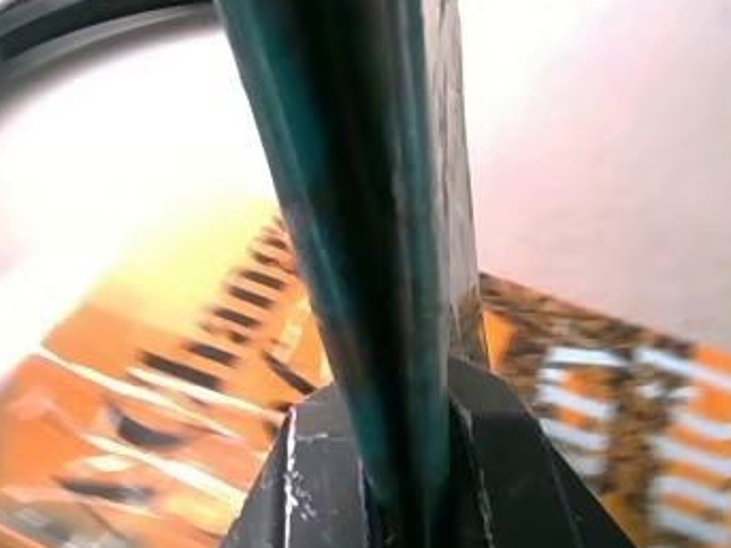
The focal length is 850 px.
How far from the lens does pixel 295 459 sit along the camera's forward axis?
0.226ft

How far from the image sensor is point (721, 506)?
19.4cm

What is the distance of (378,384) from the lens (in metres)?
0.062

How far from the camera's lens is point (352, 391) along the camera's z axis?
0.062 m

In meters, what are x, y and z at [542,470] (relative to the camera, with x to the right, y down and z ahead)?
(0.014, 0.016, 0.069)

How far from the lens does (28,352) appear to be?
0.604 feet

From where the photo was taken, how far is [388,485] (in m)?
0.065

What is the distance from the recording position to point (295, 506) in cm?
6.4

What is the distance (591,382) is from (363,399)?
172 mm

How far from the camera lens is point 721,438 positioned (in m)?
0.210

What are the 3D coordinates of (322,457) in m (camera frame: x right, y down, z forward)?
(-0.004, 0.015, 0.069)

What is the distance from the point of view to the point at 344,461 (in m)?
0.069

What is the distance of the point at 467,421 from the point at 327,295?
0.072ft

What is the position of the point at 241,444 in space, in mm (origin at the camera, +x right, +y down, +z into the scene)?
(-26, 35, 170)

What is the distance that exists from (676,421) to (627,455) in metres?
0.018
